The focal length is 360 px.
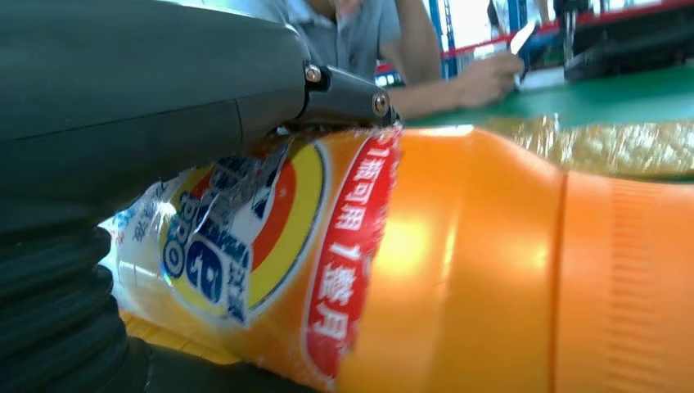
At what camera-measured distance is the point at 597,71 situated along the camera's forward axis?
62.6 centimetres
